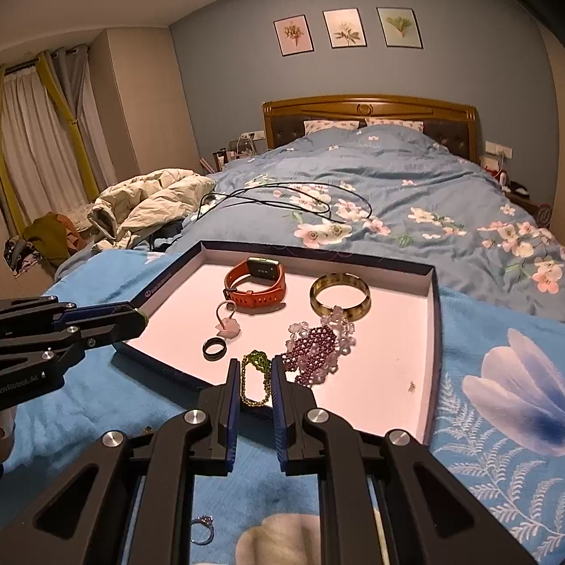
width (the orange watch): 3 in
depth of the orange watch: 12 in
the pink charm at (x=229, y=328) camera distance: 10 in
